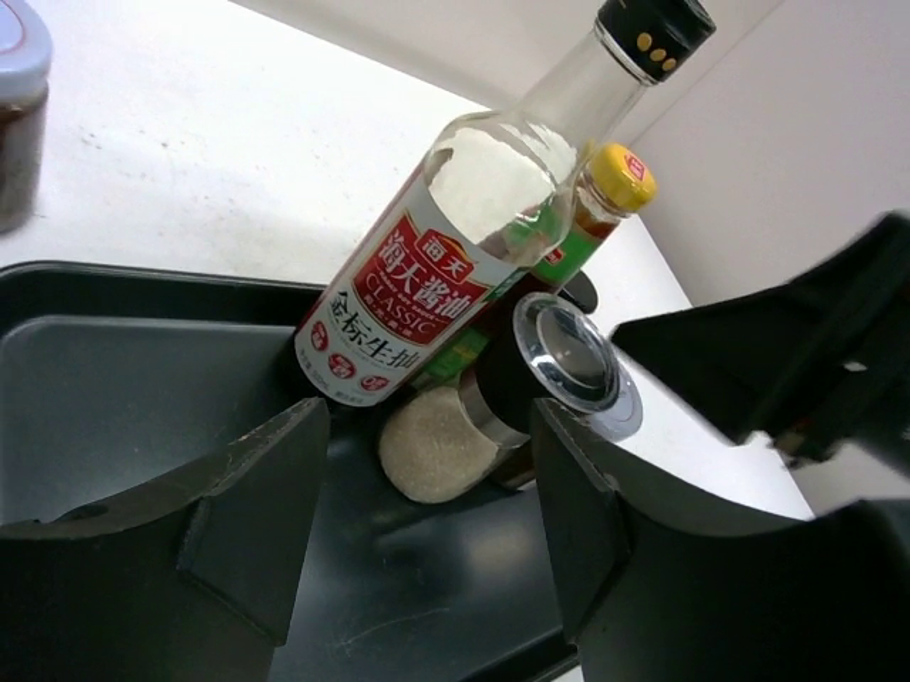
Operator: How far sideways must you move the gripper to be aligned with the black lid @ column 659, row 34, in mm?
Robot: Right 69 millimetres
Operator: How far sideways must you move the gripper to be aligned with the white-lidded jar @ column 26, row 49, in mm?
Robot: Left 154 millimetres
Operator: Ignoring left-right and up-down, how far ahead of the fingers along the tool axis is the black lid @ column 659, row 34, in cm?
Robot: 9.5 centimetres
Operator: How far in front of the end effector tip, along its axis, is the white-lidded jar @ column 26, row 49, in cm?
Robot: 13.8 centimetres
